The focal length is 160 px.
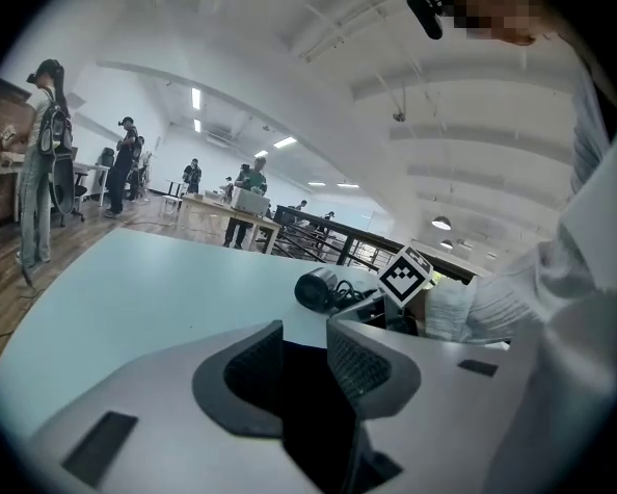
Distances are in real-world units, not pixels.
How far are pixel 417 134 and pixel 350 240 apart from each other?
3.36 meters

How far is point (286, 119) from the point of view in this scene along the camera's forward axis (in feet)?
6.19

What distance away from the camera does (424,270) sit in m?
0.21

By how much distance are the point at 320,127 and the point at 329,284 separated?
281.4cm

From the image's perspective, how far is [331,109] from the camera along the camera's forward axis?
7.227ft

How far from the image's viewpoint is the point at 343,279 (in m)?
0.63

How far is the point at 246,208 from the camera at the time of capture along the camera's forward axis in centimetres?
178.3

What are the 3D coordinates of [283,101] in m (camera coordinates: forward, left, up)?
(1.748, 0.349, 2.100)

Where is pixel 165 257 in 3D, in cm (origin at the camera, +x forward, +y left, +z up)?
(25.6, 29.7, -2.2)

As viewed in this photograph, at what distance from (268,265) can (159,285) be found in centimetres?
30.1

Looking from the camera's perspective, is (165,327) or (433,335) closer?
(165,327)

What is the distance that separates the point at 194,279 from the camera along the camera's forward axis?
0.24 m

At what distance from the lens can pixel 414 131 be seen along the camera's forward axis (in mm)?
2596

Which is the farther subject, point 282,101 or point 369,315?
point 282,101

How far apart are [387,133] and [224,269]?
4488 mm

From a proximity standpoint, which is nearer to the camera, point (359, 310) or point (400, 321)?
point (400, 321)

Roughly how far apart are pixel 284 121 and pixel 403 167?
3.86 metres

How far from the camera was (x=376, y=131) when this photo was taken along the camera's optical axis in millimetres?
2938

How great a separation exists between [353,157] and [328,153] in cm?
67.8

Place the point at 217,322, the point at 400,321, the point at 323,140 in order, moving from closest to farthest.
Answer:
the point at 217,322 < the point at 400,321 < the point at 323,140

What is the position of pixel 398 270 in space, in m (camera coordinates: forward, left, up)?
(0.230, -0.143, -0.038)

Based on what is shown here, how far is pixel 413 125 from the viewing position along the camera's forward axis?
2.45 m

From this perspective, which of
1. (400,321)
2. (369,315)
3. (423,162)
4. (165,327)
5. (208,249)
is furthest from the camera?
(423,162)
